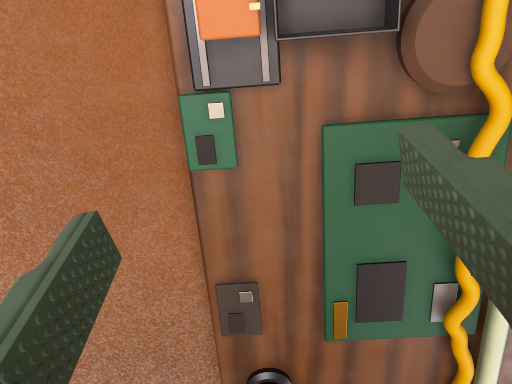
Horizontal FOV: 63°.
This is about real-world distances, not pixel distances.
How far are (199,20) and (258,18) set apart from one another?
0.052 m

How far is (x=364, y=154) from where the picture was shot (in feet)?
1.489

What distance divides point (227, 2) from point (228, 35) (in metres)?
0.027

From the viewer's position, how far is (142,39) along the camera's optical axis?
1.400 ft

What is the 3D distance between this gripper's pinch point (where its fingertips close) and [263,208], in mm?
345

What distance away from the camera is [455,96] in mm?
435

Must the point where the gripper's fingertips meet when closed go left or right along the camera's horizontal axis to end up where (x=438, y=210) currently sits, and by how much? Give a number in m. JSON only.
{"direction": "right", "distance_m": 0.052}

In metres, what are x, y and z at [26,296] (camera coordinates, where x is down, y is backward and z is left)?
(0.027, -0.108, 0.059)

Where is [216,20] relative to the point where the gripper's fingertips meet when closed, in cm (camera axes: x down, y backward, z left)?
(-15.5, -22.6, 3.3)

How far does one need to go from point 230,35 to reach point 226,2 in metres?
0.027

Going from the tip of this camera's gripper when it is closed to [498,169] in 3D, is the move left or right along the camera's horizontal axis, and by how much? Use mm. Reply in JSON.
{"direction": "right", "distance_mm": 59}

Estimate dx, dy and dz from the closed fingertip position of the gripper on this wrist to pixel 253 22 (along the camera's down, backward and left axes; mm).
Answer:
(-153, -227, 0)

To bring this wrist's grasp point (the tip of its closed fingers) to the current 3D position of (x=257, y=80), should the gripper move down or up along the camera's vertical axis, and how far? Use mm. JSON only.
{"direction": "up", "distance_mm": 115}

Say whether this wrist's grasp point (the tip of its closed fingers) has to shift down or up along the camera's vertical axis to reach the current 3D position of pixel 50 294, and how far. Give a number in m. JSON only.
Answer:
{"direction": "down", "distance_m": 0.025}

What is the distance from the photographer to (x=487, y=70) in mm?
380

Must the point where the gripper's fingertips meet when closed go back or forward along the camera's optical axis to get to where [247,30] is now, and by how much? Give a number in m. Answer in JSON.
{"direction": "forward", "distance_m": 0.229}

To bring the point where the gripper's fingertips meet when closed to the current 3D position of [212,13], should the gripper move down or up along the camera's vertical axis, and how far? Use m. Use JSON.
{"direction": "up", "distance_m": 0.160}

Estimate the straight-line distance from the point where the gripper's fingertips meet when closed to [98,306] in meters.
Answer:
0.060

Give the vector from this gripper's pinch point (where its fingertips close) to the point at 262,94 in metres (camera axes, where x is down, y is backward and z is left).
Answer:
(-0.104, -0.290, -0.009)

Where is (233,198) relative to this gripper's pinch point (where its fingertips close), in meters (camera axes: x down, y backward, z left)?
(0.005, -0.339, 0.024)
